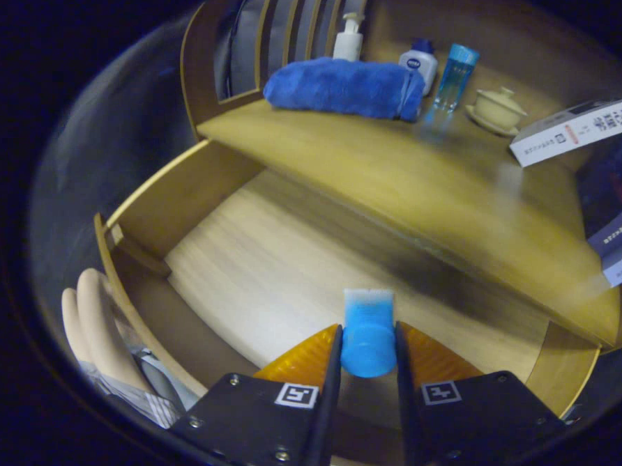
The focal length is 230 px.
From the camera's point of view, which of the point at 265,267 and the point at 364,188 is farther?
the point at 265,267

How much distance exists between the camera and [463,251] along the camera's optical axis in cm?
11.3

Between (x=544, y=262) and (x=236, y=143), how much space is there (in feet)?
0.923

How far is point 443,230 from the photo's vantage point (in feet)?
0.401

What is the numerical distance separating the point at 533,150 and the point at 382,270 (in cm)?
23.3

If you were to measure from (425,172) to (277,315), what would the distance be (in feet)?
0.662

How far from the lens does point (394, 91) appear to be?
165 mm

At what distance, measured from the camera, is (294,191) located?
304 mm

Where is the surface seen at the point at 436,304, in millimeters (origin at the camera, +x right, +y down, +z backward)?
(125, 86, -197)

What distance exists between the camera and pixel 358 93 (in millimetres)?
175

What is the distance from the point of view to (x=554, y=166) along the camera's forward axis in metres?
0.167

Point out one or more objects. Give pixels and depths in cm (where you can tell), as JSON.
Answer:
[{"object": "countertop", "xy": [407, 177], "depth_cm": 15.0}, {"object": "white bottle", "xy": [419, 62]}, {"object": "blue towel", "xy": [344, 88], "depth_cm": 17.4}, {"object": "drawer", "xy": [253, 260], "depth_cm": 25.3}, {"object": "lidded cup", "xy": [497, 111], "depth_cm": 17.0}, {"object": "clear blue bottle", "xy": [454, 76]}]

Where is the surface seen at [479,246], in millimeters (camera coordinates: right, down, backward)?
(103, 9, -113)

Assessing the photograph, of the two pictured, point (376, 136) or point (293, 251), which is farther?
point (293, 251)

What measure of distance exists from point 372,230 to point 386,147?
4.59 inches

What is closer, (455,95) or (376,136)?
(376,136)

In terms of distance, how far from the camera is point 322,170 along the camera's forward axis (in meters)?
0.157

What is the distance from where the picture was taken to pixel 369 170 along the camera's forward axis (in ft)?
0.507
